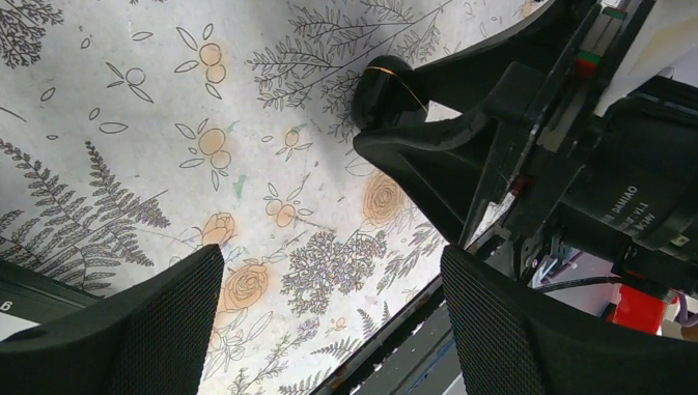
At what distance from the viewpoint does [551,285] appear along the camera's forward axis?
0.530 metres

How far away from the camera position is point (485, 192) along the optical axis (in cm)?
16.9

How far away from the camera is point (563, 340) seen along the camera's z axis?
0.072m

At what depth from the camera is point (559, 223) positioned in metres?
0.488

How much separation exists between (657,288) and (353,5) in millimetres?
391

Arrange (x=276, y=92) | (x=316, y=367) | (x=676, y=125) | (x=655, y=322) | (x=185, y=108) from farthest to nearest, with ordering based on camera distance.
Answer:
1. (x=655, y=322)
2. (x=316, y=367)
3. (x=276, y=92)
4. (x=185, y=108)
5. (x=676, y=125)

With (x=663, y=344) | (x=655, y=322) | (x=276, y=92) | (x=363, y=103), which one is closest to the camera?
(x=663, y=344)

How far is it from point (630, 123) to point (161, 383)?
0.542 ft

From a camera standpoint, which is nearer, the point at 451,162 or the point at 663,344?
the point at 663,344

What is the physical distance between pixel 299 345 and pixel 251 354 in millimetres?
36

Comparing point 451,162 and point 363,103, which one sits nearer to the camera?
point 451,162

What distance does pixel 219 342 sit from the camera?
0.235 metres

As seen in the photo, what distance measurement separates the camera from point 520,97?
0.439 feet

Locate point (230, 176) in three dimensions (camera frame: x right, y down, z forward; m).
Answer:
(-0.055, -0.010, 0.207)

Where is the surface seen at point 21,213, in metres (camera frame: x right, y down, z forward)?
(-0.116, 0.005, 0.154)

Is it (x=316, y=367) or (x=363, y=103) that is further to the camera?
(x=316, y=367)

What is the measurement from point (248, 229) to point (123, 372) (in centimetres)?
14.6

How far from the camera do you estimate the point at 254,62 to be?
0.642ft

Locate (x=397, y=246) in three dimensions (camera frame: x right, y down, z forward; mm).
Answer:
(34, 35, 319)

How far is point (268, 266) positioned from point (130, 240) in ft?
0.253

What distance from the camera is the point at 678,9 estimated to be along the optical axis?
115 mm

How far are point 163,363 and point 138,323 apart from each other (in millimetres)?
17

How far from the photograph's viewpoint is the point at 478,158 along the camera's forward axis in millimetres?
177
